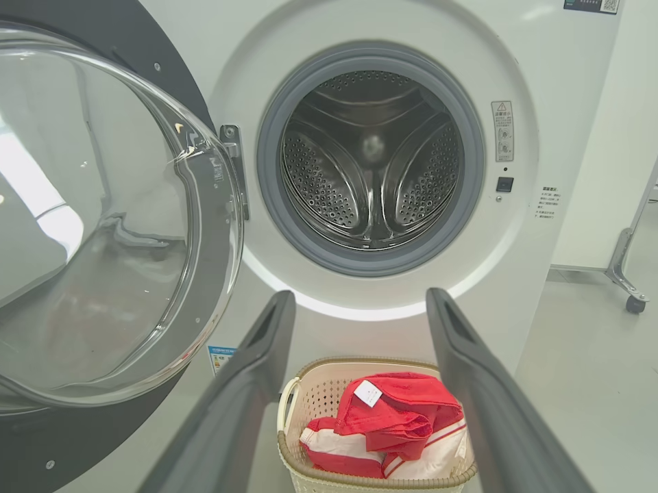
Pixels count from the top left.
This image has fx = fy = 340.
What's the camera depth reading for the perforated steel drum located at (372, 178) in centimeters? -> 78.8
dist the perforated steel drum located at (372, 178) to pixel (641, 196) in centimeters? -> 90.9
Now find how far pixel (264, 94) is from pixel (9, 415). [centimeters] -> 41.2
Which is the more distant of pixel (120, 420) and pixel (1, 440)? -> pixel (120, 420)
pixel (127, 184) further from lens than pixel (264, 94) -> nope
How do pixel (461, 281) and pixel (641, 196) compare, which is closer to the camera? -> pixel (461, 281)
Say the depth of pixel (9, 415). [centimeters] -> 24.4
